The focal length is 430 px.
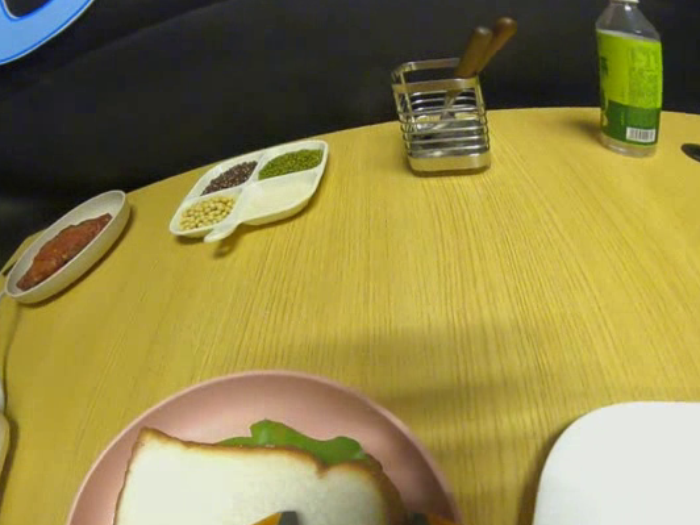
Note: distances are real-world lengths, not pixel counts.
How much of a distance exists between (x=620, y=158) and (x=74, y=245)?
0.62 metres

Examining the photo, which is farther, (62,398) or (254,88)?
(254,88)

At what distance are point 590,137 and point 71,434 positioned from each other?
0.56 m

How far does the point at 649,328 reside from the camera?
0.640 feet

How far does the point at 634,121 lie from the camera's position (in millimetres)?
319

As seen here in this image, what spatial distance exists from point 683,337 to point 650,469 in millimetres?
95

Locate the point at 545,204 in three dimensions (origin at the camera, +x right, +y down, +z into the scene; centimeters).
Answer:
(14.8, -5.7, 30.8)

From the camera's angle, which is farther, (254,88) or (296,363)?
(254,88)

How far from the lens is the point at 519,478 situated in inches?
6.02

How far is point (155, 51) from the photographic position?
1.560ft

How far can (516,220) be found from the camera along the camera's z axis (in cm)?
30.0

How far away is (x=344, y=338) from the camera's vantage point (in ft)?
0.82

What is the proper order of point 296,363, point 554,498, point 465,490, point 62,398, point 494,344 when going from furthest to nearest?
point 62,398 > point 296,363 > point 494,344 > point 465,490 > point 554,498

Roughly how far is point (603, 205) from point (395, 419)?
0.25 meters

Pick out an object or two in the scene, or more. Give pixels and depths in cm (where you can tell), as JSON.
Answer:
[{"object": "leafy greens", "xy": [303, 440]}, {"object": "wire utensil holder", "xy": [444, 117]}, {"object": "green-labelled bottle", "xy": [630, 71], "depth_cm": 28.4}, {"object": "wooden table", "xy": [507, 269], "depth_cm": 26.1}, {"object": "pink plate", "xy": [244, 400], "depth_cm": 20.9}]

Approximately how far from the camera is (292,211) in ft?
1.23

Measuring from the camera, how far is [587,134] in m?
0.40

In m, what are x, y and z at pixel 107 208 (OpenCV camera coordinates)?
(-0.344, -0.106, 0.551)
